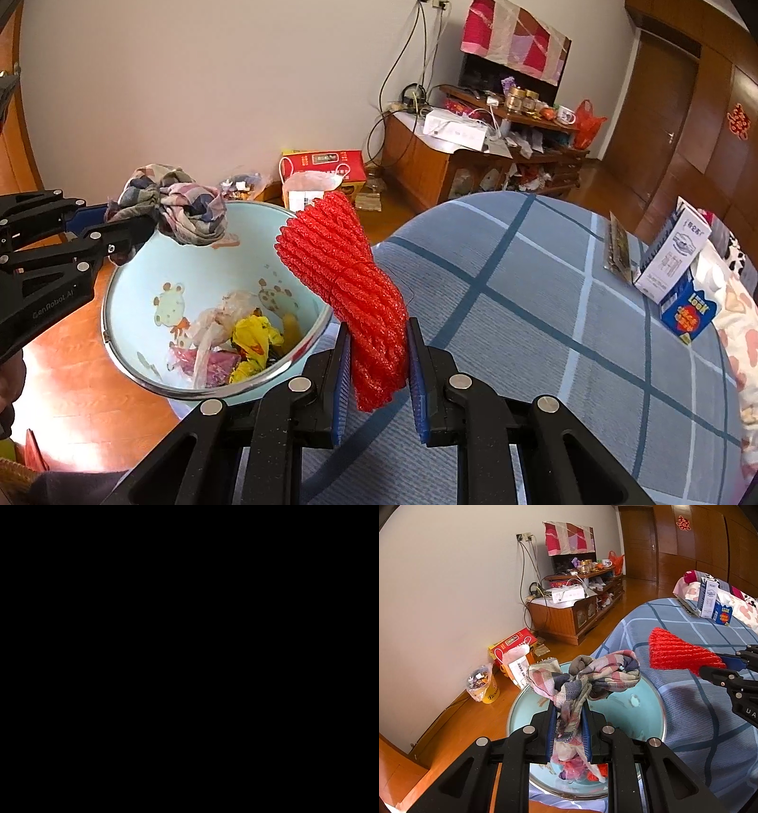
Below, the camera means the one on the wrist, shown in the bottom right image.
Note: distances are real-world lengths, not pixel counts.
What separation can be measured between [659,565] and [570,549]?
248.9 cm

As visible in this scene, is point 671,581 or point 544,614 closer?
point 544,614

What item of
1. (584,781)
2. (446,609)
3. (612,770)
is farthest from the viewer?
(446,609)

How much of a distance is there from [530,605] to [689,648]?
1.354m

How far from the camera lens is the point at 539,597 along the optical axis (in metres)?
1.283

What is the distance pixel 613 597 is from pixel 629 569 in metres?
2.389

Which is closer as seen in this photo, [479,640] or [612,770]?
[612,770]

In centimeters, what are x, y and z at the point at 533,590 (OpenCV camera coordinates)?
(-32.5, -63.6, 131.9)

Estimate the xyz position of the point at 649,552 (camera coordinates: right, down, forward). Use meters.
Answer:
(1.946, -2.586, 2.658)

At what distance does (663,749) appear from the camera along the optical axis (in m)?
0.054

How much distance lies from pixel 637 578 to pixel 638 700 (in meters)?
4.135

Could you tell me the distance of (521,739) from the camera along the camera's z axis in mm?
66

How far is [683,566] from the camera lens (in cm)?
208.5

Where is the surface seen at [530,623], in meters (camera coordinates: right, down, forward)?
(-0.370, -0.344, 1.444)

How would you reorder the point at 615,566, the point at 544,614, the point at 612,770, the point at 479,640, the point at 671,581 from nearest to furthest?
the point at 612,770
the point at 479,640
the point at 544,614
the point at 615,566
the point at 671,581

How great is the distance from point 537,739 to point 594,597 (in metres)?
1.472

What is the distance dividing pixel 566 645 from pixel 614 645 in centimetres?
95.8

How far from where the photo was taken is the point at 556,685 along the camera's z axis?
11.2cm

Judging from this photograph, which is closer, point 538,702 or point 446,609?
point 538,702

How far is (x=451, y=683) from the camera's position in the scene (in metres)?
0.914

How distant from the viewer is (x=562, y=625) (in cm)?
128.3

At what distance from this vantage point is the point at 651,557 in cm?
272.4

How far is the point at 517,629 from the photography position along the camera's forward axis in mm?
1339
